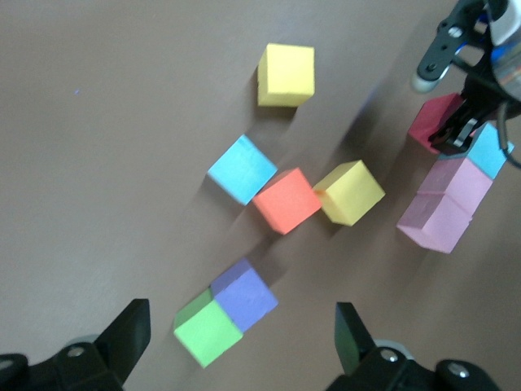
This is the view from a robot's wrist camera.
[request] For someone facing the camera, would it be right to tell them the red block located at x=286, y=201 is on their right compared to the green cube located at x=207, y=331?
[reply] no
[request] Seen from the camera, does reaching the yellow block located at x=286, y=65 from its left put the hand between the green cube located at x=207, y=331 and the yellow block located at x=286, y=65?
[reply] yes
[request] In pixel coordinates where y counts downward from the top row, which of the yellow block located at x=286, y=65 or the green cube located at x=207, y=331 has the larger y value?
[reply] the green cube
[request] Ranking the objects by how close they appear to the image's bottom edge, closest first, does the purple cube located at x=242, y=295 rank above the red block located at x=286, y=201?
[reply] yes
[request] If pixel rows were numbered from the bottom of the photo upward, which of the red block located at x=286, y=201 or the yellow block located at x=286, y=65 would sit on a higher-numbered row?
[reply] the yellow block
